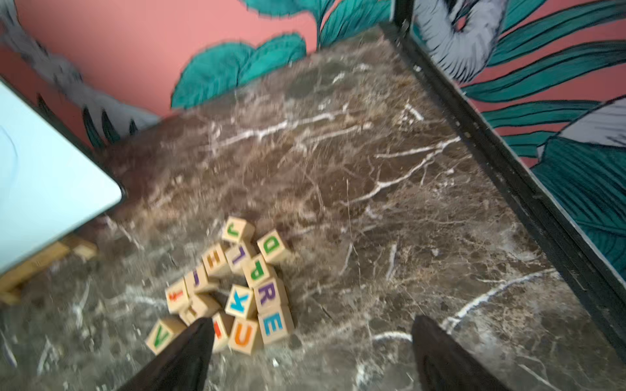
sideways offset of the whiteboard near 57,190 from fingertips (centimeters; use signs: + is left) = +37
fingertips → the light-wood letter block near 246,340 (centimeters) = 19
the whiteboard near 57,190 depth value (centimeters) = 32
